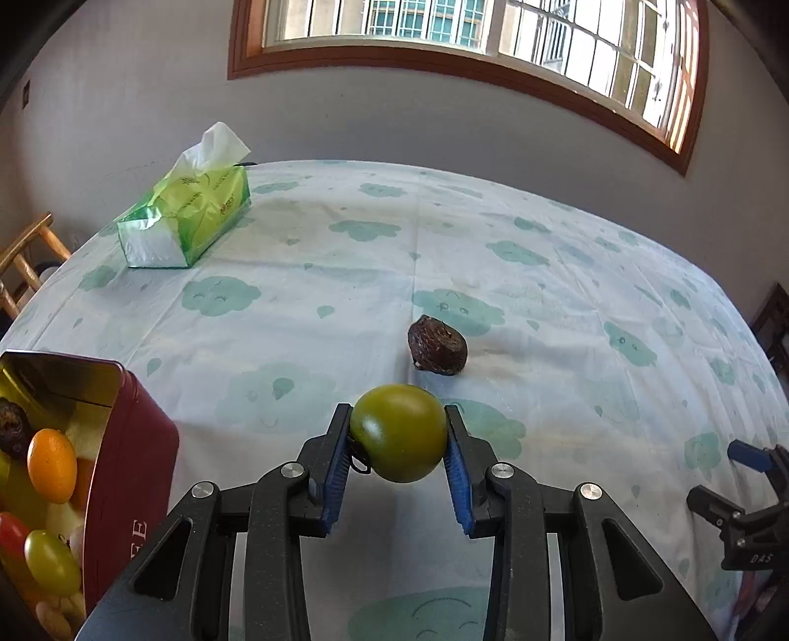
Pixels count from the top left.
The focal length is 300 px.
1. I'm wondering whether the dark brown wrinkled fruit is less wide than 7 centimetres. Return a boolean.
True
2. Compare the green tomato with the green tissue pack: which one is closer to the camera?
The green tomato
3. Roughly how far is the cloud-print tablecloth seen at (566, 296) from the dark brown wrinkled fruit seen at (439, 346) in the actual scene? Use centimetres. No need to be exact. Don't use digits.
Seventeen centimetres
